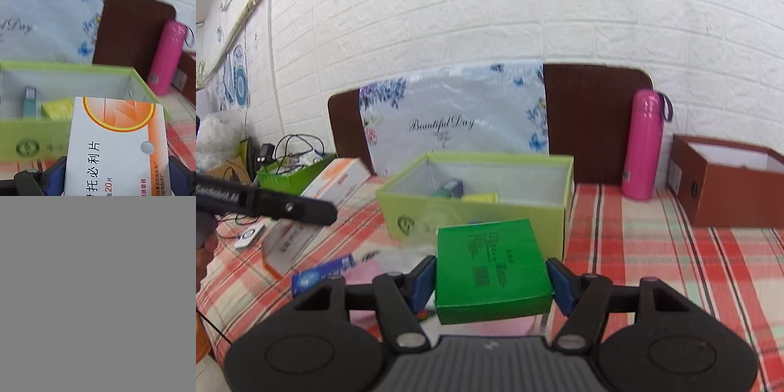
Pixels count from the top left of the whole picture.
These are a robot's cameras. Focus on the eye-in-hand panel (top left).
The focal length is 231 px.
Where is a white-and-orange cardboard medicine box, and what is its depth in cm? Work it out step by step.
Position in the image: (118, 158)
Edges: (66, 162), (168, 158)
Span in the image = sqrt((168 - 66)^2 + (162 - 158)^2) = 102 px
True span ≈ 6.3 cm
Depth = focal length * true span / span in the image = 231 * 6.3 / 102 = 14.3 cm
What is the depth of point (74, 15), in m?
0.48
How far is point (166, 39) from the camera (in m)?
0.56
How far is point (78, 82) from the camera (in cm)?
45.6
